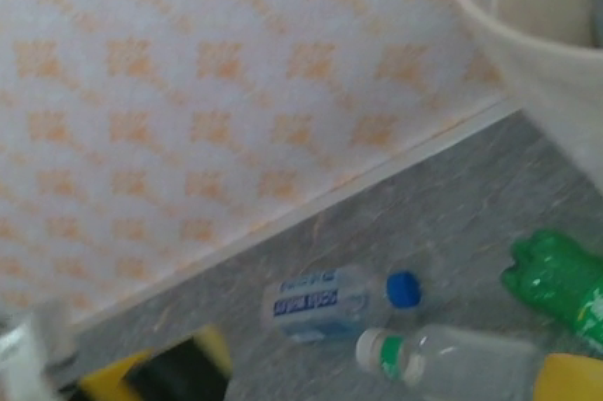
To end up at the blue-capped bottle located at (338,303), should the white-capped bottle located at (478,375) be nudged left or right? left
Is the straight-line distance from the robot's fingertips to the blue cap located at (403,286) more than 30 inches? Reply YES or NO. NO
Which direction in the image, down or up, should the blue-capped bottle located at (338,303) be moved toward the white-capped bottle located at (478,375)? down
Is 5.2 inches of forward travel enough to carry the fingertips beyond the point where they line up with the white-capped bottle located at (478,375)? Reply YES or NO. NO
